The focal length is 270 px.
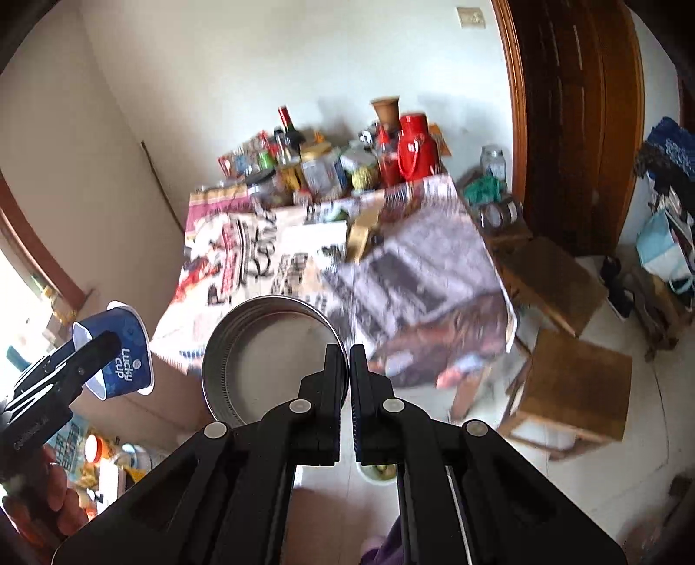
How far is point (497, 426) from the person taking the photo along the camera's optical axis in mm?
781

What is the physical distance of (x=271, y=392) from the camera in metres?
0.129

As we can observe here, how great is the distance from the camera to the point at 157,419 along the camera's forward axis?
31.72 inches

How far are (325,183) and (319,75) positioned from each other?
42.6cm

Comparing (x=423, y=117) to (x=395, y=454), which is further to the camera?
(x=423, y=117)

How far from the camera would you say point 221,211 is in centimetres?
75.9

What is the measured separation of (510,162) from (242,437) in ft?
3.799

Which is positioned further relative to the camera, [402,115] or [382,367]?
[402,115]

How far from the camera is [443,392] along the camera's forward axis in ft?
3.119

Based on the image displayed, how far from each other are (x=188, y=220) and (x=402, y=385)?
0.788 metres

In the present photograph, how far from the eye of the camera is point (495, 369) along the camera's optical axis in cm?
92.9

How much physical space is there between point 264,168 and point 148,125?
738mm

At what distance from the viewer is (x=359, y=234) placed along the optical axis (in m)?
0.507

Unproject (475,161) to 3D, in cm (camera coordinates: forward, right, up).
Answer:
(84.6, 51.8, 48.5)

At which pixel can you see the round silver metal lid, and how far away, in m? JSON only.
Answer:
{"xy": [272, 357], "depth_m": 0.135}

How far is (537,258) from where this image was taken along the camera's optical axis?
68.8 centimetres

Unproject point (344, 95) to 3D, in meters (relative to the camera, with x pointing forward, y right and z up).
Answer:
(0.734, 0.014, 0.648)

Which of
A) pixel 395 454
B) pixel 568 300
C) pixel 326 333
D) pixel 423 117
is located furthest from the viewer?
pixel 568 300
